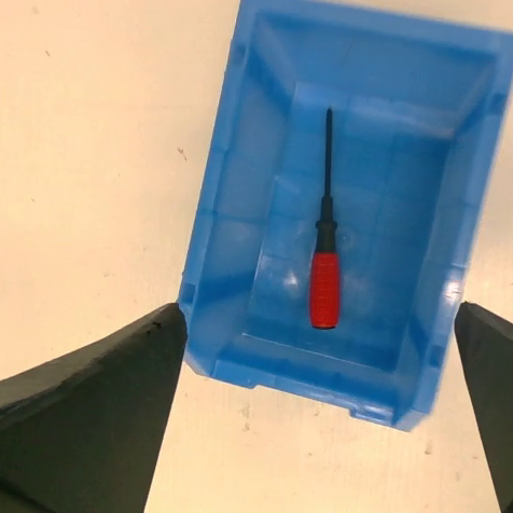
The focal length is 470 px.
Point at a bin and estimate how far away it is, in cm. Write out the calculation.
Position in the image: (224, 211)
Edge pixels: (204, 177), (473, 235)
Apparent size = √((473 - 204)² + (235 - 177)²) = 275 px
Physical size ≈ 14.6 cm
Depth = focal length · physical size / apparent size = 470 · 14.6 / 275 = 25.0 cm
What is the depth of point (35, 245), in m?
0.40
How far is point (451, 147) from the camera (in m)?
0.34
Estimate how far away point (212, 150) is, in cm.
25.3
